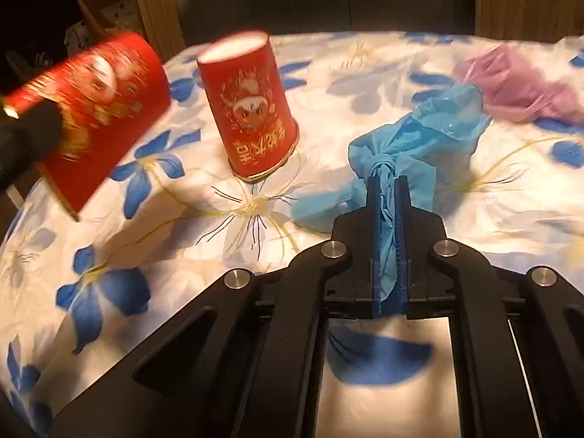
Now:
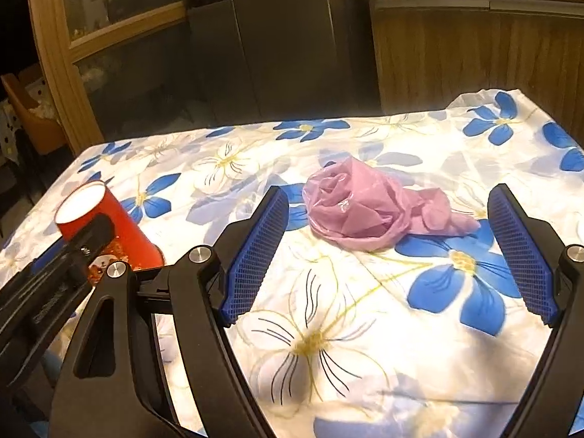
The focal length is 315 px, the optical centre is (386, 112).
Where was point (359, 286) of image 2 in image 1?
[509, 145]
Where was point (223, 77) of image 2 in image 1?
[320, 6]
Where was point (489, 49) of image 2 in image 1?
[583, 10]
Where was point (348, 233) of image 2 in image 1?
[499, 103]
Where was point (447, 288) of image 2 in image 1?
[577, 156]
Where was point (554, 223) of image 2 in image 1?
out of view
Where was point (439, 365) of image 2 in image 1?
[581, 207]
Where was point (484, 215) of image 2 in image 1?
out of view
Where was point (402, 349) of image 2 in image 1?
[551, 192]
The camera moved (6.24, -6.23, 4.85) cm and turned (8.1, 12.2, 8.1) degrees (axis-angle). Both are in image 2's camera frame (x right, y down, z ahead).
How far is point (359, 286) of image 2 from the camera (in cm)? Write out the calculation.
Match in image 1: (509, 145)
Lens distortion: too large to triangulate
Estimated depth ≈ 17.0 cm
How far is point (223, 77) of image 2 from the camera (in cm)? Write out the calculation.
Match in image 1: (320, 6)
Lens distortion: too large to triangulate
Estimated depth ≈ 101.4 cm
